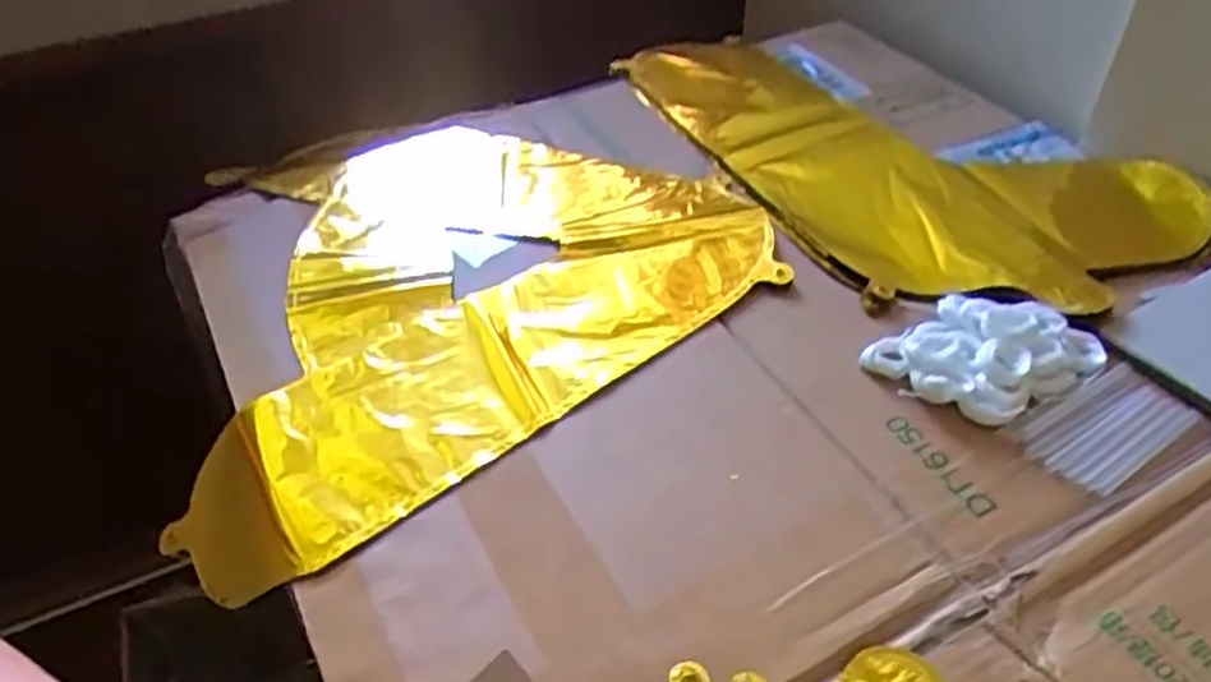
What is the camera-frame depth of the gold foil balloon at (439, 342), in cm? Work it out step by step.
Edge pixels: (162, 554), (743, 198)
Physical span across the view ~ 42.7 cm
Span in pixels = sqrt((743 - 162)**2 + (554 - 198)**2) = 681 px
Focal length ~ 870 px
Distance from the camera = focal length * physical span / span in pixels = 870 * 42.7 / 681 = 54.6 cm
